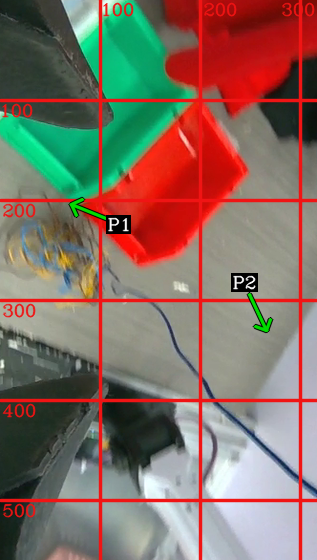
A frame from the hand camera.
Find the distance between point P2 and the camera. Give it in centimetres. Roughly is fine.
about 73 cm
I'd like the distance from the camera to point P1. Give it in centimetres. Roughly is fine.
about 50 cm
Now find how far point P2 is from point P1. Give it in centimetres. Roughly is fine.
about 42 cm
